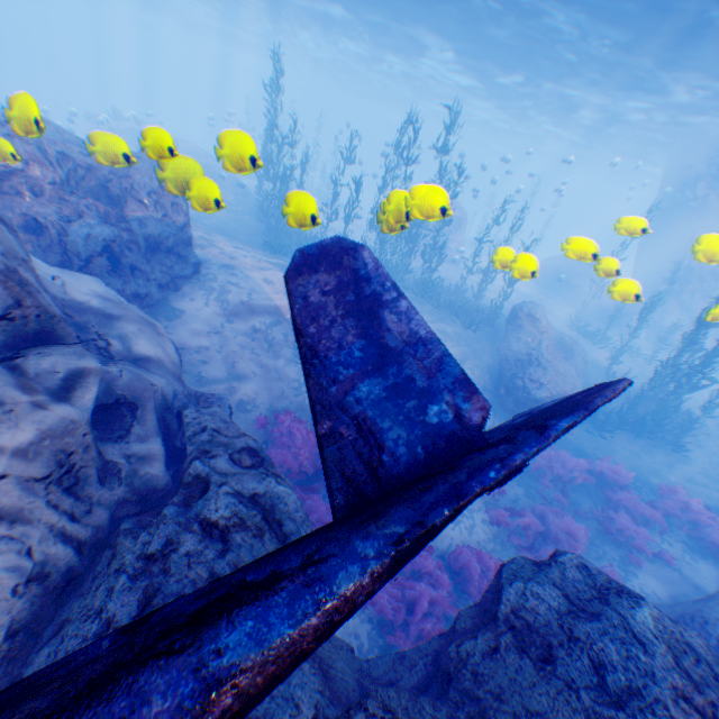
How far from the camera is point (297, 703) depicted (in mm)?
3080

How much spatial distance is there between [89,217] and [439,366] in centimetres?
917

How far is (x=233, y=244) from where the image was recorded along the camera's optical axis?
1413 cm

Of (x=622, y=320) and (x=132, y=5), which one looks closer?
(x=622, y=320)

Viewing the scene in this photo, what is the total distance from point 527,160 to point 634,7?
56.0 meters

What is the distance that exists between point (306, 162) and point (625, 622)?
21.2m

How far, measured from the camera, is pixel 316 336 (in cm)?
331

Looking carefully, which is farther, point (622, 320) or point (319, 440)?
point (622, 320)

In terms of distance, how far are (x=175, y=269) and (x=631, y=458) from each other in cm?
1728

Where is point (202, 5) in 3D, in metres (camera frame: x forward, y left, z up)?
(33.78, 14.73, 33.31)

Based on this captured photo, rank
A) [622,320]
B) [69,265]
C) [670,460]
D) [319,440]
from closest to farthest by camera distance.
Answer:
[319,440]
[69,265]
[670,460]
[622,320]

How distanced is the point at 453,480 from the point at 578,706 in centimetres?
244

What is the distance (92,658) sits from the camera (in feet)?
6.57

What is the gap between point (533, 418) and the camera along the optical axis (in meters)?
3.53

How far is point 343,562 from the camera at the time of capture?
214 cm

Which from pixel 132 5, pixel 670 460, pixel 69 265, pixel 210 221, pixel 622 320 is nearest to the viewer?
pixel 69 265

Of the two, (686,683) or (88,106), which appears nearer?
(686,683)

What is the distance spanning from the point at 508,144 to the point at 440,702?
63601 mm

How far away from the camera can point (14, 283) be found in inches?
153

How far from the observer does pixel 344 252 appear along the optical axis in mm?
3648

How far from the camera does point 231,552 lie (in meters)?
3.62

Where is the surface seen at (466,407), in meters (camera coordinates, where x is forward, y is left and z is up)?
(3.21, -0.96, -0.43)

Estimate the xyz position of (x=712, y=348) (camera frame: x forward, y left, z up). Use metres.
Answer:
(12.83, -12.61, 0.38)
